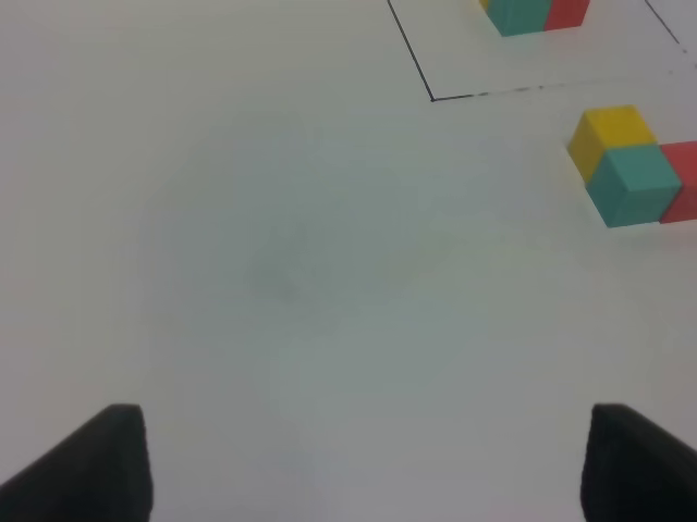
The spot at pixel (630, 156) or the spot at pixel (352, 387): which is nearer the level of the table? the spot at pixel (352, 387)
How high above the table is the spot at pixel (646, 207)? ~0.020 m
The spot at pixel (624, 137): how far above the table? ~0.039 m
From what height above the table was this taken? ~0.357 m
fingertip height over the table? ~0.239 m
